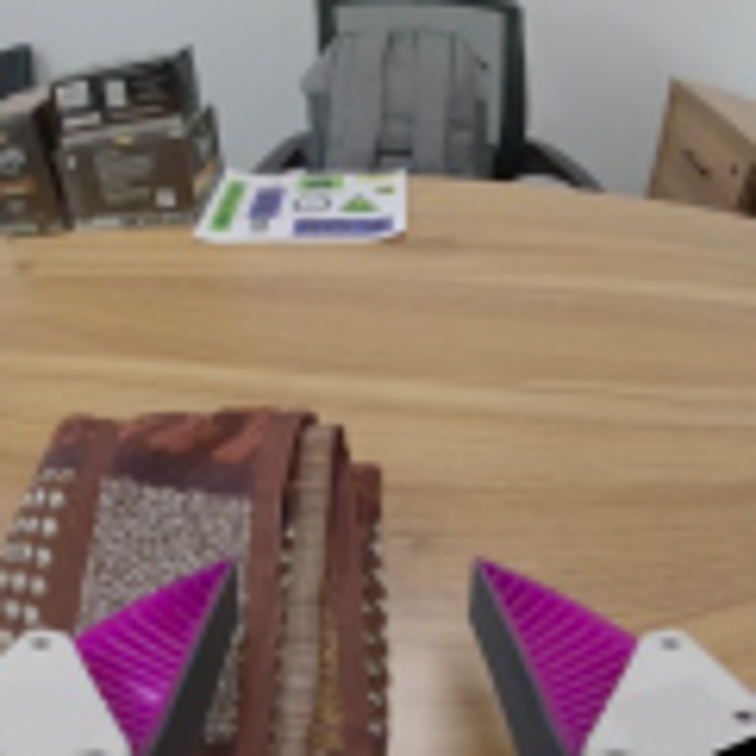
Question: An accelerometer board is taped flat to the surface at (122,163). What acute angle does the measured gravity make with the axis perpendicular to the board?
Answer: 86 degrees.

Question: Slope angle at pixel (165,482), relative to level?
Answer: 17 degrees.

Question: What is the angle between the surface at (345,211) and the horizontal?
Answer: 1 degree.

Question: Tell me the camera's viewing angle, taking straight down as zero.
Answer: 43 degrees.

